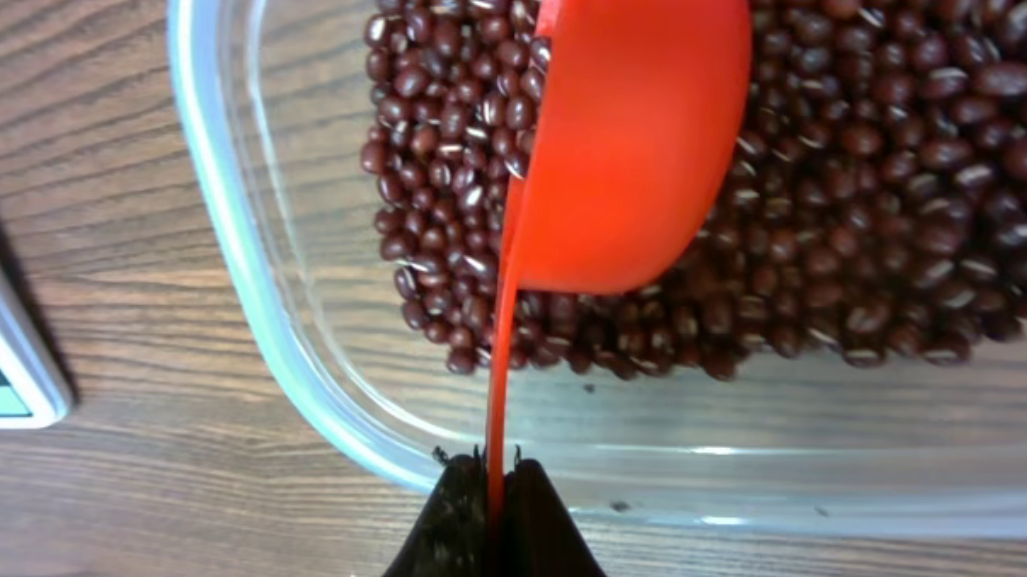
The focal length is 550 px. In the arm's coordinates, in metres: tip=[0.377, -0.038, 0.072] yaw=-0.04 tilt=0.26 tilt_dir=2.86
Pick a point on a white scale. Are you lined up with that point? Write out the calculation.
White scale: pixel (21, 395)
Spot straight below the gripper: (548, 380)
Error right in the image: about -0.225 m
Error up in the image: about -0.060 m
Image right, in the arm's axes = (cos(yaw), sin(yaw)) = (cos(-0.04), sin(-0.04)) = (0.999, -0.040)
Image up, in the arm's axes = (-sin(yaw), cos(yaw)) = (0.040, 0.999)
Move = error right * image right + error up * image up = -0.225 * (0.999, -0.040) + (-0.060) * (0.040, 0.999) = (-0.227, -0.051) m
Target = tip + move = (0.377, -0.038) + (-0.227, -0.051) = (0.150, -0.089) m
Distance to move = sqrt((-0.227)^2 + (-0.051)^2) = 0.233 m
Lined up (within 0.02 m)? 0.233 >= 0.02, so no
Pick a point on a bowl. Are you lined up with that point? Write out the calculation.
Bowl: pixel (906, 448)
Spot straight below the gripper: (548, 380)
Error right in the image: about 0.095 m
Error up in the image: about -0.032 m
Image right, in the arm's axes = (cos(yaw), sin(yaw)) = (cos(-0.04), sin(-0.04)) = (0.999, -0.040)
Image up, in the arm's axes = (-sin(yaw), cos(yaw)) = (0.040, 0.999)
Move = error right * image right + error up * image up = 0.095 * (0.999, -0.040) + (-0.032) * (0.040, 0.999) = (0.094, -0.036) m
Target = tip + move = (0.377, -0.038) + (0.094, -0.036) = (0.471, -0.074) m
Distance to move = sqrt(0.094^2 + (-0.036)^2) = 0.101 m
Lined up (within 0.02 m)? 0.101 >= 0.02, so no
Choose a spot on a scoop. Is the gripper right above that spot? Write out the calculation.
Scoop: pixel (653, 50)
Spot straight below the gripper: (548, 380)
Error right in the image: about 0.017 m
Error up in the image: about 0.070 m
Image right, in the arm's axes = (cos(yaw), sin(yaw)) = (cos(-0.04), sin(-0.04)) = (0.999, -0.040)
Image up, in the arm's axes = (-sin(yaw), cos(yaw)) = (0.040, 0.999)
Move = error right * image right + error up * image up = 0.017 * (0.999, -0.040) + 0.070 * (0.040, 0.999) = (0.020, 0.069) m
Target = tip + move = (0.377, -0.038) + (0.020, 0.069) = (0.397, 0.031) m
Distance to move = sqrt(0.020^2 + 0.069^2) = 0.072 m
Lined up (within 0.02 m)? 0.072 >= 0.02, so no
